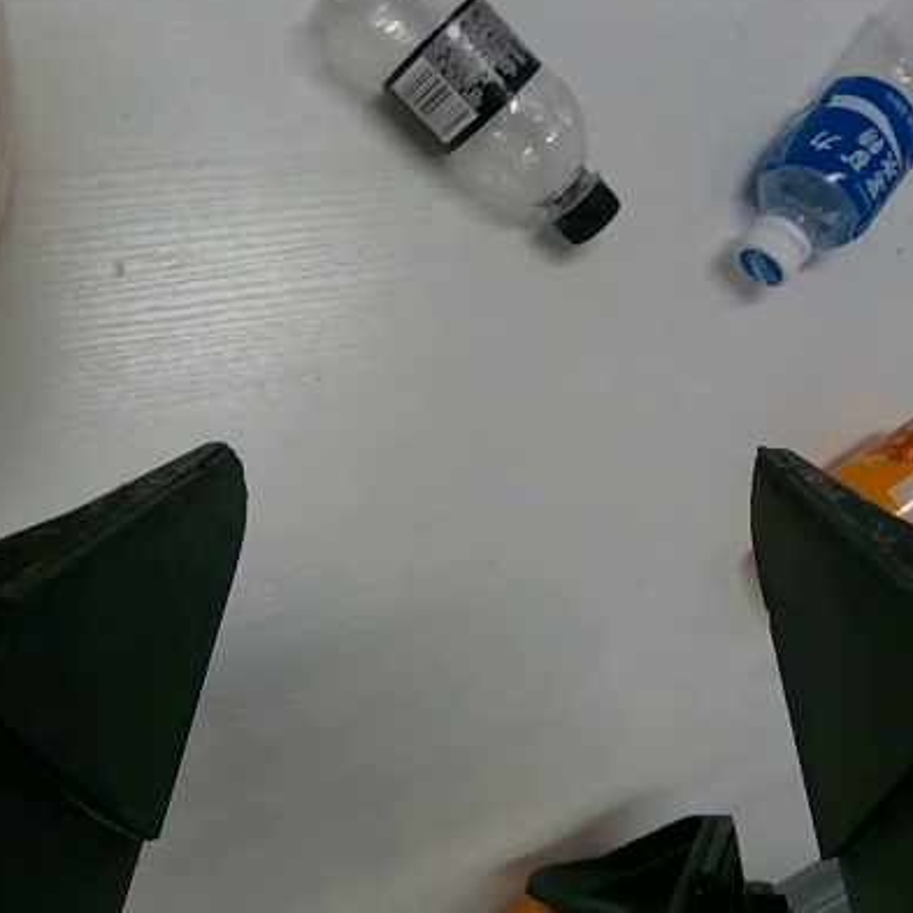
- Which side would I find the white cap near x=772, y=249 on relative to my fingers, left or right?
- right
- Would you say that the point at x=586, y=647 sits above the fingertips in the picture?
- no
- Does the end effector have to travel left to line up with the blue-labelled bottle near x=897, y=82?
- no
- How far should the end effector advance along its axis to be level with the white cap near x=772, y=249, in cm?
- 24.1 centimetres
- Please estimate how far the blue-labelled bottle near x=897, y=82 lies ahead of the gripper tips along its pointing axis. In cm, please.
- 32.8 centimetres
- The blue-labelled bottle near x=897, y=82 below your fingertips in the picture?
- no
